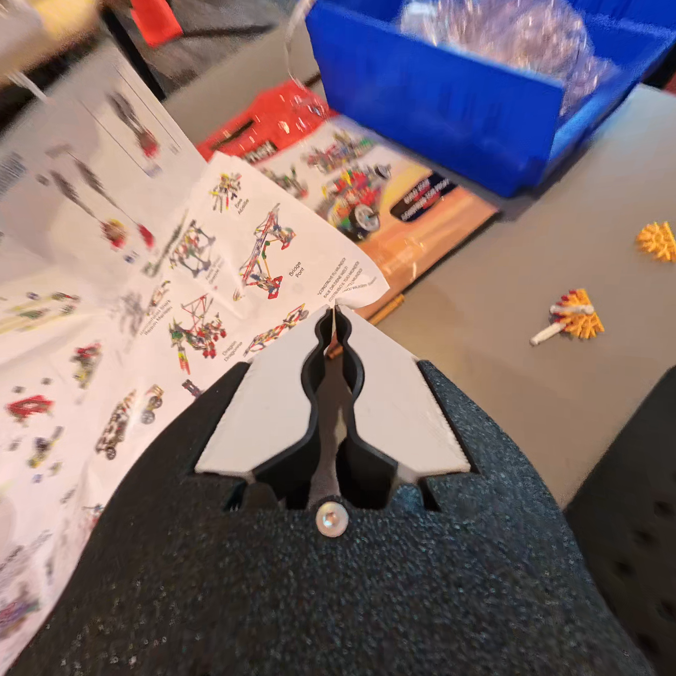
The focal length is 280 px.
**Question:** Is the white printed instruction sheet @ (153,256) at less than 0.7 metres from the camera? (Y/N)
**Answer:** Y.

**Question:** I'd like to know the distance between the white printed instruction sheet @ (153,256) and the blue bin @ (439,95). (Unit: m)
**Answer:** 0.314 metres.

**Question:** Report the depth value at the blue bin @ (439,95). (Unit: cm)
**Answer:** 25.2 centimetres.

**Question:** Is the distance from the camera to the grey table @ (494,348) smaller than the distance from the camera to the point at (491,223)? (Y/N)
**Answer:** Y.

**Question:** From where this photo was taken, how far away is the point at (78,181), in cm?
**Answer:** 25.4 centimetres.

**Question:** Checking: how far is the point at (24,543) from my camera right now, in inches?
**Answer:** 8.7 inches.

